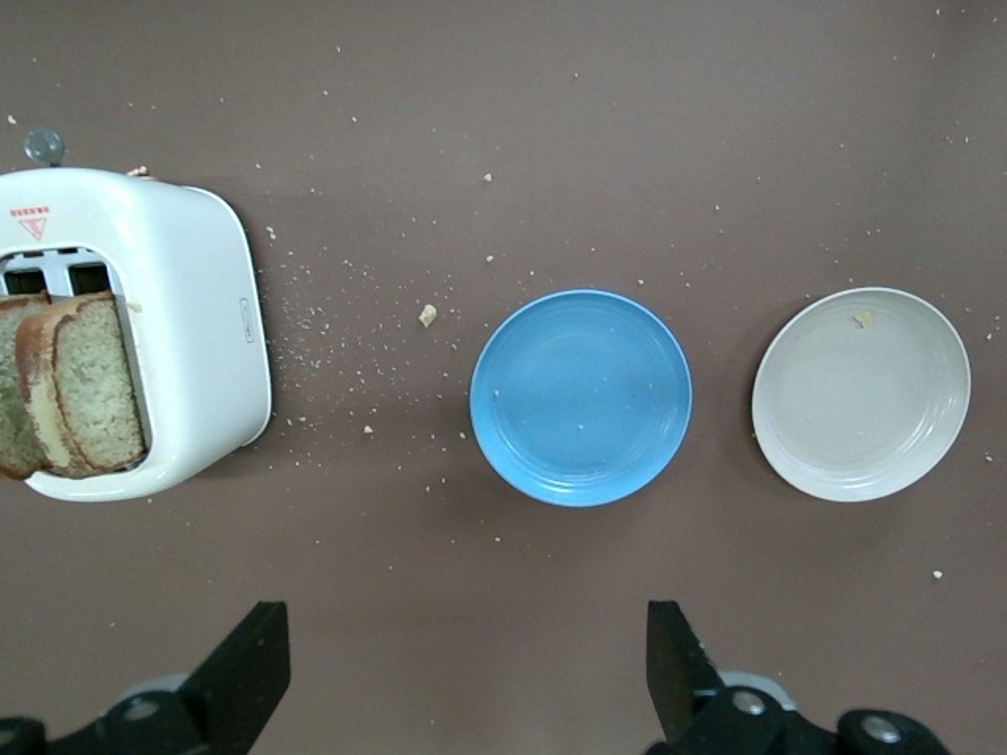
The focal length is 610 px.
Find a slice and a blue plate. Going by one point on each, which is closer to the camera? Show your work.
Slice: pixel (79, 394), depth ≈ 35.3 cm
Blue plate: pixel (582, 386), depth ≈ 55.7 cm
Comparison: 35.3 < 55.7
Closer: slice
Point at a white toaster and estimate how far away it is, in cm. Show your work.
Pixel: (82, 232)
Edge pixels: (112, 173), (157, 490)
Apparent size = √((157 − 112)² + (490 − 173)²) = 320 px
Real size ≈ 21.1 cm
Distance from the camera = focal length × real size ÷ apparent size = 610 × 21.1 ÷ 320 = 40.2 cm
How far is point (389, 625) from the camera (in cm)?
60.9
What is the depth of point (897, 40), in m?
0.512
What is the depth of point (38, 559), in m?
0.593
